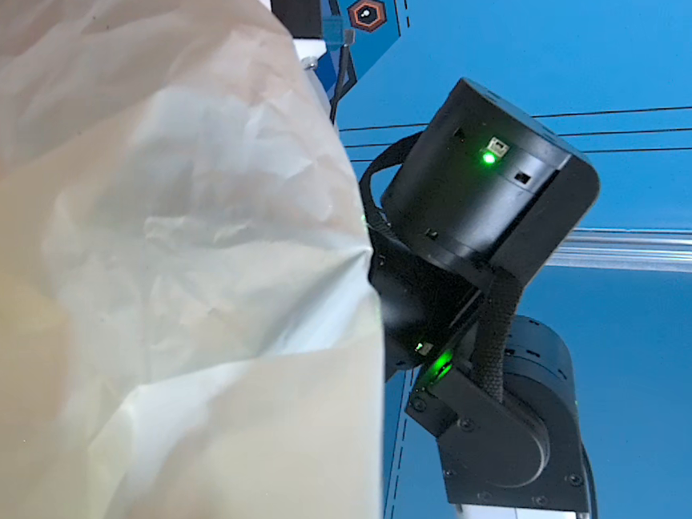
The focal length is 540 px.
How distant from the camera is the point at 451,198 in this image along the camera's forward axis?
23.4cm

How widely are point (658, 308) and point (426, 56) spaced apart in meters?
0.520

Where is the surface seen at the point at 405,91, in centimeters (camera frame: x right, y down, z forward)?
(6.8, -20.8, 78.0)

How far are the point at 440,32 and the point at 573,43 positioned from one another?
143mm

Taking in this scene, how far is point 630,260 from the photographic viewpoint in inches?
37.89

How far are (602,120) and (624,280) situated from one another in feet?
0.956

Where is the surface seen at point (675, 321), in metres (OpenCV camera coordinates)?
(0.470, 0.093, 0.922)

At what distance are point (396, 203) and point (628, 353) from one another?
788 mm

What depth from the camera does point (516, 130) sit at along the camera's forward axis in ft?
0.747

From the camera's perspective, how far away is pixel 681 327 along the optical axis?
915 mm

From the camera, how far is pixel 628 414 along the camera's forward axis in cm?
87.3

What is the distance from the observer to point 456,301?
0.854 ft

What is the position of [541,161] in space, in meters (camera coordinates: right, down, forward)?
(0.071, -0.034, 0.232)

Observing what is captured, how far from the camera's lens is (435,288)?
0.258 metres

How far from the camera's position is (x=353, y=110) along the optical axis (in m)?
0.824

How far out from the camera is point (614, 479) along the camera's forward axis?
83.7 centimetres
